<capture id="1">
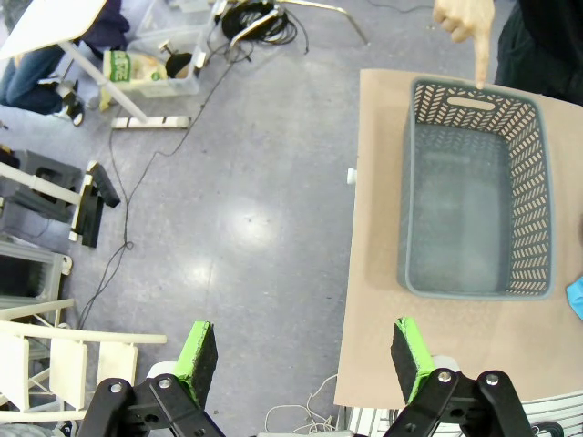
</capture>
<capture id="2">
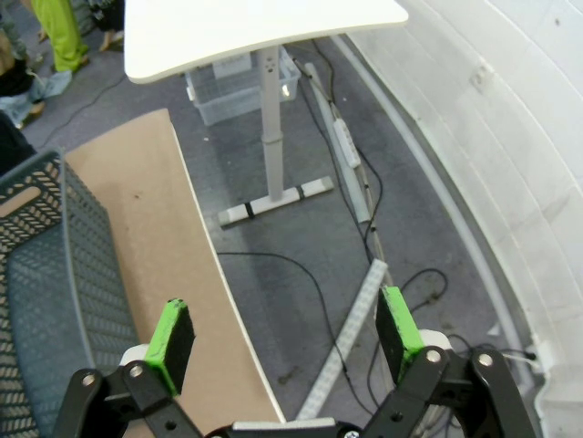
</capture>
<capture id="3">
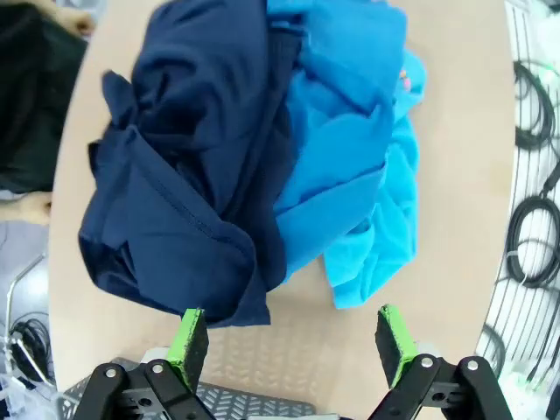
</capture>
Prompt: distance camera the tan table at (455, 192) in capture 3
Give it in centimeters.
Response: 33.5 centimetres

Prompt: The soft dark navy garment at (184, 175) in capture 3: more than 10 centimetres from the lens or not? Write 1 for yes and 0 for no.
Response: 1

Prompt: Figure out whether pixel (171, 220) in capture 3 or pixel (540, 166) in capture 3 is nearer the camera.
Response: pixel (171, 220) in capture 3

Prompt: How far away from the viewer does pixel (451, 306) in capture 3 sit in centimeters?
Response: 33.9 centimetres

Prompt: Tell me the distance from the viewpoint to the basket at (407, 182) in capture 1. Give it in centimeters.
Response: 42.2 centimetres

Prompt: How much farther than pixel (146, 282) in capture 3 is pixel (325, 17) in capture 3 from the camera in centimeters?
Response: 6.6 centimetres

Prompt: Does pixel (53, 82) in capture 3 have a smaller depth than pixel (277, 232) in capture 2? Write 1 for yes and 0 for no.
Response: 1

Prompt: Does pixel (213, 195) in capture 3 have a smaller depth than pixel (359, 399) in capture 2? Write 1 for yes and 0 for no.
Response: 1

